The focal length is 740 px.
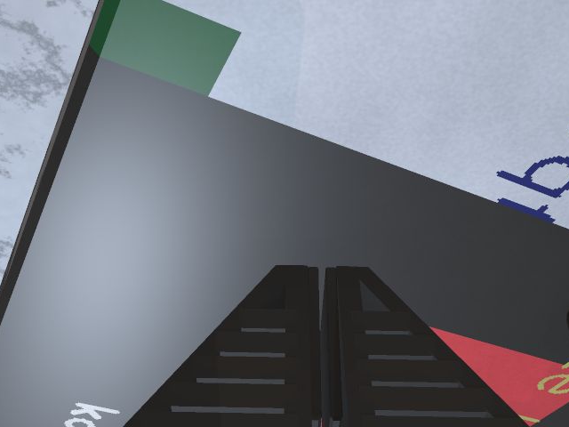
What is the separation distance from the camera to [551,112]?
0.397 ft

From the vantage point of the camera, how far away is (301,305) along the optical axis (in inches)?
4.02

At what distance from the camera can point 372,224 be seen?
0.141m

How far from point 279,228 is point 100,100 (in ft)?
0.139

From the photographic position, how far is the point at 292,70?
114 millimetres

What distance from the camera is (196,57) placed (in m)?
0.112

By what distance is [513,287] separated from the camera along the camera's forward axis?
15.7 centimetres

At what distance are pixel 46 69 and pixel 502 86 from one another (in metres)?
0.933

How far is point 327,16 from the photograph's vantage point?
10.7cm

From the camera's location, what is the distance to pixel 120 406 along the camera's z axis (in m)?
0.193

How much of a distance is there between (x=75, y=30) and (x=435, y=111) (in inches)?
34.57

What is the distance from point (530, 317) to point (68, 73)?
899mm

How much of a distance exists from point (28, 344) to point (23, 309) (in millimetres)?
14

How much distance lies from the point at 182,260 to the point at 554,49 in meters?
0.079

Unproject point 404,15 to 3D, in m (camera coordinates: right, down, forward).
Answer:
(0.017, -0.029, 0.107)

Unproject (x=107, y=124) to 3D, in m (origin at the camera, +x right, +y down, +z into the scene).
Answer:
(-0.029, -0.015, 0.122)

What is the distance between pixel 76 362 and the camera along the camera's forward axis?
0.579 feet

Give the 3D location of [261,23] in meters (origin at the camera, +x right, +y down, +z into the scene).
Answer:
(-0.003, -0.028, 0.108)
